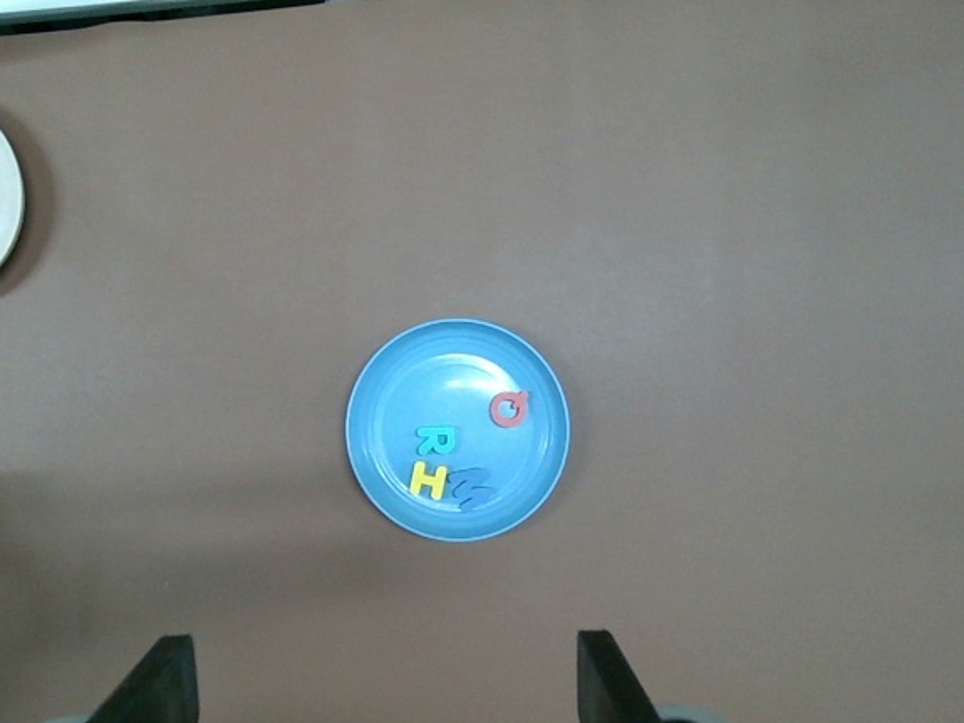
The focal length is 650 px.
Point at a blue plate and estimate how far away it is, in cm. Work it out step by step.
Pixel: (458, 411)
Endpoints: (346, 430), (569, 430)
Size in pixels = 569 - 346 = 223 px
Physical size ≈ 19.7 cm
Depth = focal length × physical size / size in pixels = 650 × 19.7 / 223 = 57.4 cm
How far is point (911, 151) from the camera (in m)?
0.566
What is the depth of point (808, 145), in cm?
57.1
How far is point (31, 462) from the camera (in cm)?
62.0
